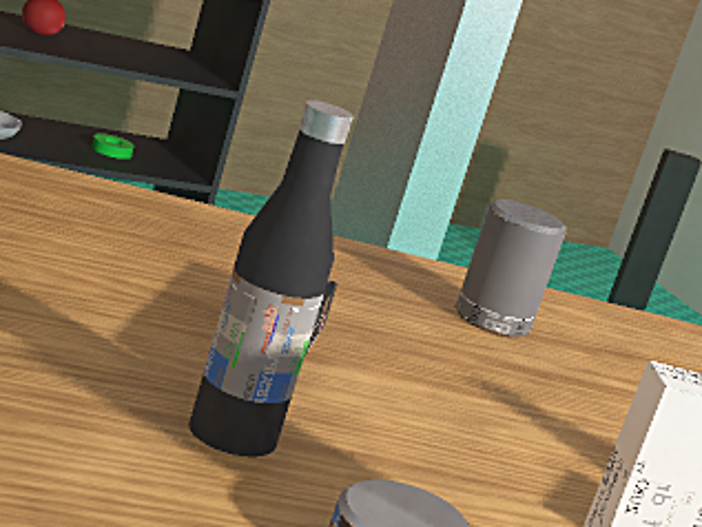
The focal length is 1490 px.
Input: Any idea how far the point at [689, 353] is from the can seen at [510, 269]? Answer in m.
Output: 0.3
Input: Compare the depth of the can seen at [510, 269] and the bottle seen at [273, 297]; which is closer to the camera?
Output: bottle
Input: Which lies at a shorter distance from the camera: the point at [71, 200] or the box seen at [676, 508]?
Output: box seen at [676, 508]
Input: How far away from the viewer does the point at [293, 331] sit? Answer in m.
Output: 1.0
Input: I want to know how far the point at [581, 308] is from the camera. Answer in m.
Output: 1.5
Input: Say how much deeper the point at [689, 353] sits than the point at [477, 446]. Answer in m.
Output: 0.4
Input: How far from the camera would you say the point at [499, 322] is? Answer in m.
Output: 1.3
